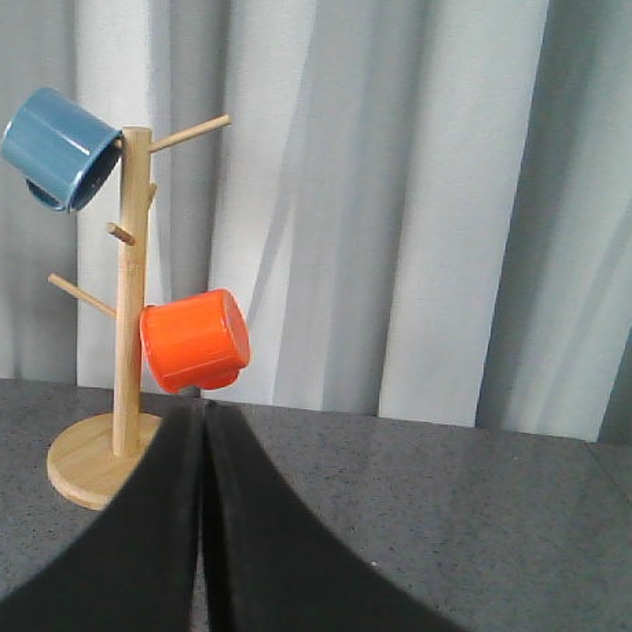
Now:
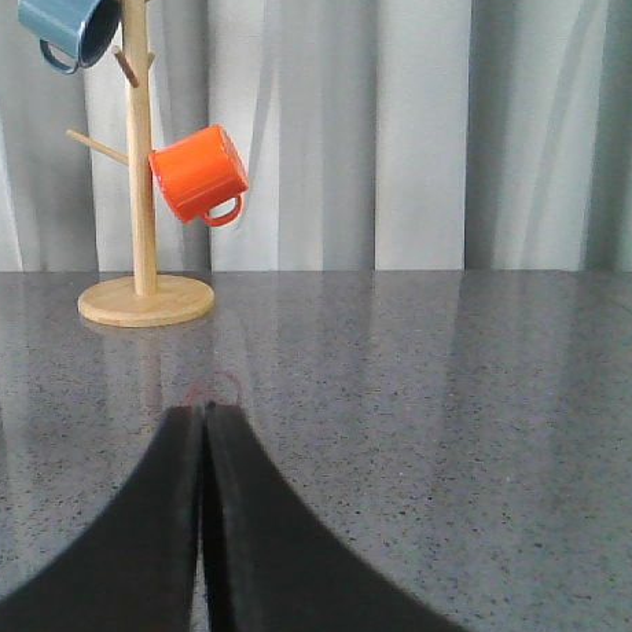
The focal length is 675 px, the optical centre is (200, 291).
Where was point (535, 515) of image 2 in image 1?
out of view
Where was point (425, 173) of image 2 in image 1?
[445, 327]
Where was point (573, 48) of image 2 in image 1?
[627, 220]
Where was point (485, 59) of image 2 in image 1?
[526, 214]
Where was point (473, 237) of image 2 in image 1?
[488, 390]
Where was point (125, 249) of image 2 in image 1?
[108, 364]
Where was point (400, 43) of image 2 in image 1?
[434, 191]
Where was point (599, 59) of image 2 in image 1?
out of view
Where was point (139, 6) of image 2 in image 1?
[142, 158]
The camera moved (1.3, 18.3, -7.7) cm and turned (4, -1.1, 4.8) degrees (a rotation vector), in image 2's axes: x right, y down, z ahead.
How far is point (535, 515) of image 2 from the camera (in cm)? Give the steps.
Match in image 1: out of view, so can't triangulate
Depth ~ 33.4 cm
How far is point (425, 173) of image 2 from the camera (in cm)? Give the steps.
Match in image 1: (445, 327)
Lens distortion: small
Corrected for the turn = (445, 327) rotated by (-4, 1.1, -4.8) degrees = (465, 353)
Shift in y = 353 - 173 = 180 px
Pixels from centre = 353 - 291 = 62 px
Depth = (focal length * move down - pixels from centre * move ahead) / shift = (675 * 18.3 - 62 * (-7.7)) / 180 = (12352.5 - (-477.4)) / 180 = 12829.9 / 180 = 71.3 cm
